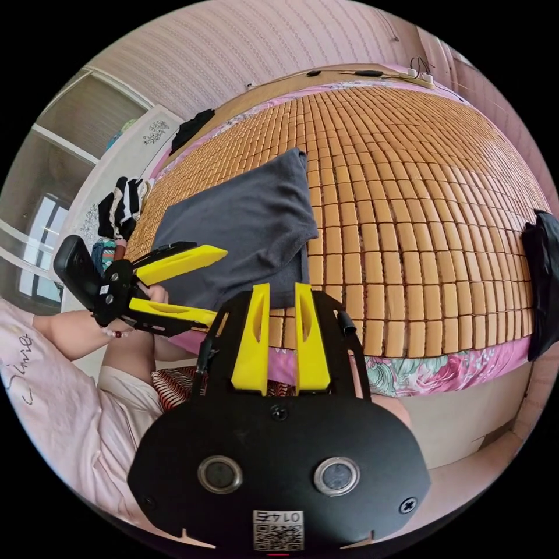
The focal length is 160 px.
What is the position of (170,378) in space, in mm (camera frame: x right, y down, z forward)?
(-337, 289, 385)

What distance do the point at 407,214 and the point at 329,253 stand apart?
0.426ft

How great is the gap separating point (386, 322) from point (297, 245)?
144mm

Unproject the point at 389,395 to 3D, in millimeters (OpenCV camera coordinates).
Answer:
(141, 141, 152)

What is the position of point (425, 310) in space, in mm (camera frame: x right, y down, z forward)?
(173, 31, 145)

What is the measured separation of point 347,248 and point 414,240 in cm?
9.4

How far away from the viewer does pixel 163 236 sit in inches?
16.88

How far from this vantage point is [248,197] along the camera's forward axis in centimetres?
29.8

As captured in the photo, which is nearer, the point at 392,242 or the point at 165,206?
the point at 392,242

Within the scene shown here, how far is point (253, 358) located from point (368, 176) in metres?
0.298

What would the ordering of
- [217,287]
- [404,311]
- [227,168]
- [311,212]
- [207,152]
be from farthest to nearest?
[207,152], [227,168], [217,287], [311,212], [404,311]

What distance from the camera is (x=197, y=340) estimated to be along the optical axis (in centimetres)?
28.7

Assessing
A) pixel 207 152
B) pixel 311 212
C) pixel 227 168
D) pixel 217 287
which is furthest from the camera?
pixel 207 152

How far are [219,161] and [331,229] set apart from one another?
1.650 feet

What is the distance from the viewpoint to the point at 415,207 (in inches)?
6.66

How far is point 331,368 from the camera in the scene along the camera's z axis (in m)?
0.062

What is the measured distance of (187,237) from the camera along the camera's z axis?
37.2 centimetres

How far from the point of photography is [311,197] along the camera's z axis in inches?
9.58

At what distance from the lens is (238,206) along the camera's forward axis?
305 mm

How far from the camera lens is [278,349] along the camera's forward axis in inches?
8.41

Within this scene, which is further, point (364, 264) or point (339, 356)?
point (364, 264)

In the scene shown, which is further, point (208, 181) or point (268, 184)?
point (208, 181)

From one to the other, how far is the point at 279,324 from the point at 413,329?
172 mm
